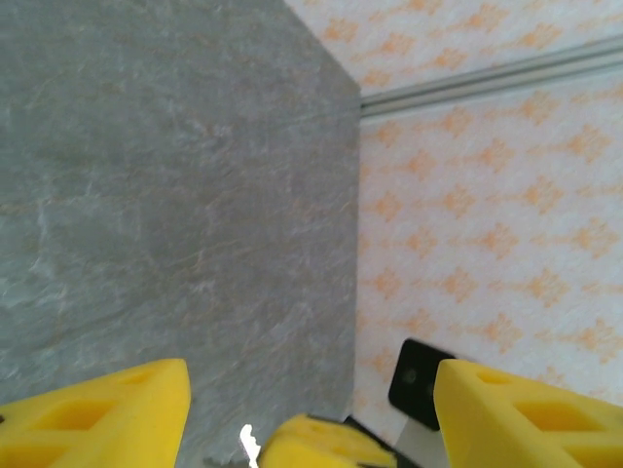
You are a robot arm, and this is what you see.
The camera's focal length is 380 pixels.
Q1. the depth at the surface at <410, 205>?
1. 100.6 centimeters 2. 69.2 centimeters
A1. 2.

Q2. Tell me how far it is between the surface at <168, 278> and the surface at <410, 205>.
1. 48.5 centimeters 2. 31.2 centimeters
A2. 1.

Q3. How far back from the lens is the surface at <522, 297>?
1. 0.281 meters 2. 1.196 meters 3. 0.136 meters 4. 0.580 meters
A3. 4.

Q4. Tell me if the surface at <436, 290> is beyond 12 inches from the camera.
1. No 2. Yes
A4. 2.

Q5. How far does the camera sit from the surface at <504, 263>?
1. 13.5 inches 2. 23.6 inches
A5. 2.

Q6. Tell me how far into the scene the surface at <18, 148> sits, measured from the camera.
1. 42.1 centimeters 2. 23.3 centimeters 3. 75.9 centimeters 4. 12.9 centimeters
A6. 2.

